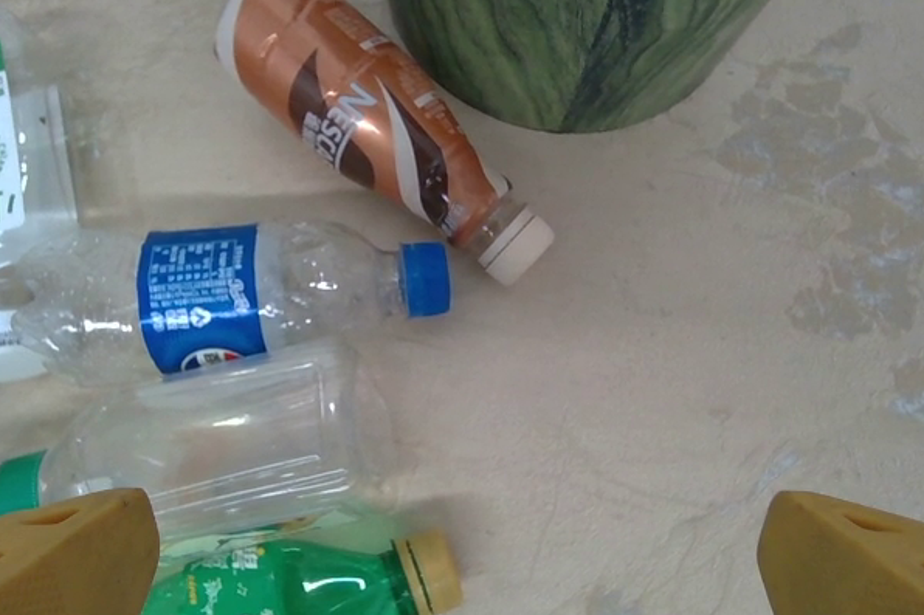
Input: If y increases upward from the bottom of the image, is the y of the green cap located at (x=17, y=484) minus the y of the blue-labelled bottle located at (x=210, y=298) negative or positive?
Output: Negative
Input: If the picture were reflected across its vertical centre line, is the yellow cap located at (x=430, y=573) then to the right or left of the blue-labelled bottle located at (x=210, y=298)?
Output: Left
Input: To give the blue-labelled bottle located at (x=210, y=298) more sideways clearance from the yellow cap located at (x=430, y=573), which way should the blue-labelled bottle located at (x=210, y=298) be slid in the image, right or left?
Output: Left
